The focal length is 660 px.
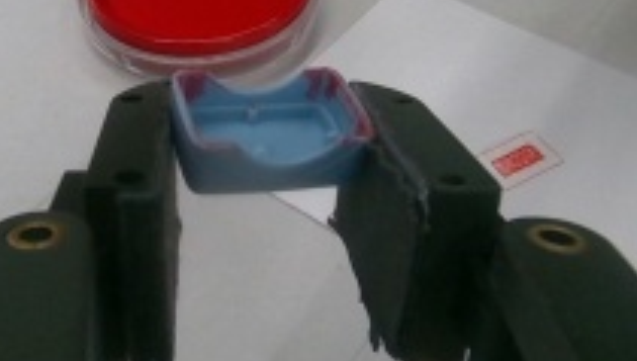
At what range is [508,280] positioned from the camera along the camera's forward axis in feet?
0.211

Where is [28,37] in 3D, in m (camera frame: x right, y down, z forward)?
(-0.099, -0.049, 0.214)

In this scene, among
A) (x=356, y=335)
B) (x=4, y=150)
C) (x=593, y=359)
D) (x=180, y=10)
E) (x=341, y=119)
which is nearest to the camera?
(x=593, y=359)

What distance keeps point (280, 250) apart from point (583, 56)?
12.2 cm

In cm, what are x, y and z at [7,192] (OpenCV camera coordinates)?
(-8.7, 0.3, 17.4)

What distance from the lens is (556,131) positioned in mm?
203

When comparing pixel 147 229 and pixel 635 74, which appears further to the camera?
pixel 635 74

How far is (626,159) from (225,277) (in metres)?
0.117

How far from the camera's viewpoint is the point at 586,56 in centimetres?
22.4

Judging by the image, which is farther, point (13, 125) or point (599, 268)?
point (13, 125)

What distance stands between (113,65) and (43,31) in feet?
0.104

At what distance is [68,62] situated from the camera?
208mm

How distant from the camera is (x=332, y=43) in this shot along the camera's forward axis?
221mm

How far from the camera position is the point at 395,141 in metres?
0.079

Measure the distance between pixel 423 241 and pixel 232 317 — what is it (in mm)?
98

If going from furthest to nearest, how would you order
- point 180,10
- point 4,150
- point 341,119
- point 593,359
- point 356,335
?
point 180,10 > point 4,150 > point 356,335 > point 341,119 > point 593,359

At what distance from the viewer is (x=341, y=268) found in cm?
16.8

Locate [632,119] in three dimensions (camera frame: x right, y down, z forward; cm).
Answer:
(9.0, -1.7, 20.8)

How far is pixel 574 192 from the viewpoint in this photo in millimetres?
189

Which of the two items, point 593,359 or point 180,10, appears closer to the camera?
point 593,359

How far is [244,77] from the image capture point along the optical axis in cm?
20.6

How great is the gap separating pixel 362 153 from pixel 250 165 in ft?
0.046

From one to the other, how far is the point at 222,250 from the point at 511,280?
114 mm
